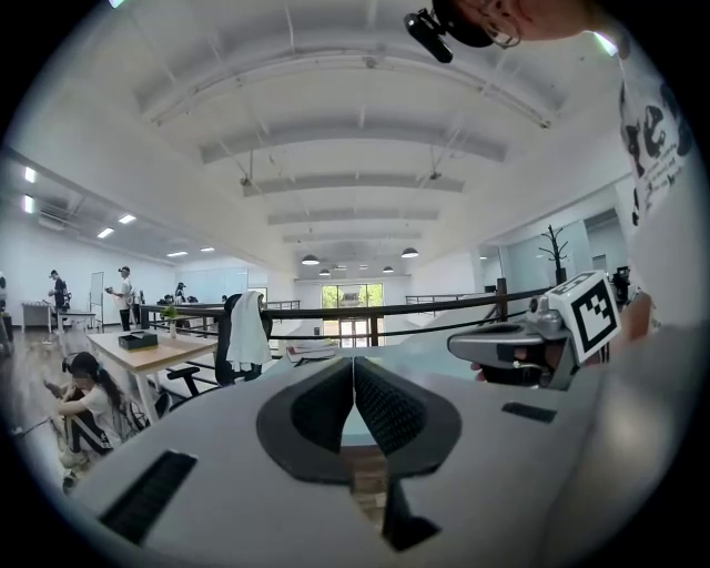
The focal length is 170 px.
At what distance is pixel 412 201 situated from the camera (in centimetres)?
413.6

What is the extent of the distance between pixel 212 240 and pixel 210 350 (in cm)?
269.9

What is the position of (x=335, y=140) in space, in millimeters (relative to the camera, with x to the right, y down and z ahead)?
(-265, -2171, 2141)

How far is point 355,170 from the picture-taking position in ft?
10.367

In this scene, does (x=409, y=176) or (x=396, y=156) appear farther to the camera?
(x=409, y=176)

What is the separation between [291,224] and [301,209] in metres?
0.845

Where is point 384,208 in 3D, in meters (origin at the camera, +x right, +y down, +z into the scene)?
(0.939, -2.131, 4.672)

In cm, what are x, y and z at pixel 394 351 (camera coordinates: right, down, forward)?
(27.1, 46.4, 101.7)

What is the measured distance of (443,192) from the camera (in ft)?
12.209

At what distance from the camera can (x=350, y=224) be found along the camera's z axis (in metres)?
5.171

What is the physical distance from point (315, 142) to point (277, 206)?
2.511 m

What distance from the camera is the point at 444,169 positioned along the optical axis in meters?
2.923

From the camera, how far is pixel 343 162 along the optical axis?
290.3 centimetres

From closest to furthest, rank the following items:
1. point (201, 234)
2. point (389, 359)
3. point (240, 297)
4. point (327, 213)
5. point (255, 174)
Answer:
1. point (389, 359)
2. point (240, 297)
3. point (201, 234)
4. point (255, 174)
5. point (327, 213)

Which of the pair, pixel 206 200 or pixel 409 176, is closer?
pixel 206 200

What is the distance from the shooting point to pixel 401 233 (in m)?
5.687

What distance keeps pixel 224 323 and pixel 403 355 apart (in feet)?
4.191

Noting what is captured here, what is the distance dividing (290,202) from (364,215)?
2138 mm

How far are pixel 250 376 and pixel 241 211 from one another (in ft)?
13.231

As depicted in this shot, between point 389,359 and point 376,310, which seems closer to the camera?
point 389,359

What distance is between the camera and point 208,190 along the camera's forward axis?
2.400 metres

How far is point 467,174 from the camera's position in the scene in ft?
9.756

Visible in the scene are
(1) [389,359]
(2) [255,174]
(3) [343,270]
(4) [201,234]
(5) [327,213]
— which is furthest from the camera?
(3) [343,270]
